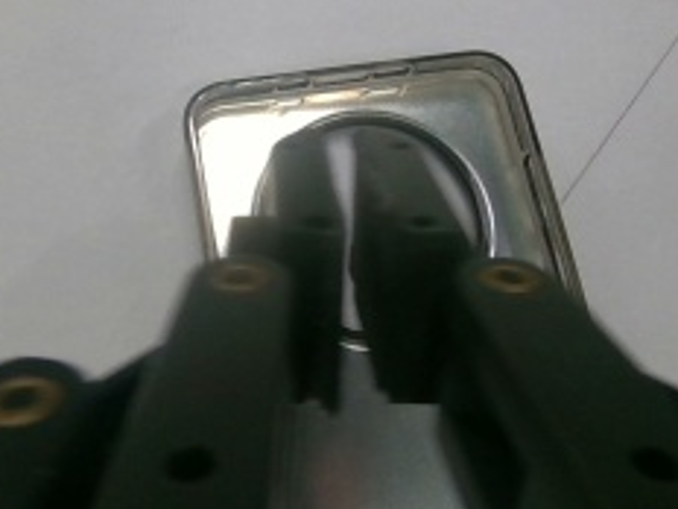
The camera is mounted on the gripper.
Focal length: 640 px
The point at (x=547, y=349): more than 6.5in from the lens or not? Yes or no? No.
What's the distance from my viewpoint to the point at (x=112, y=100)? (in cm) 14.8cm.
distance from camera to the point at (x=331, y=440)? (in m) 0.136m.
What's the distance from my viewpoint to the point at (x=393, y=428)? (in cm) 13.9cm.
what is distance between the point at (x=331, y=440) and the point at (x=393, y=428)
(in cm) 1.4cm.
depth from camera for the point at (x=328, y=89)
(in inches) 6.2in.
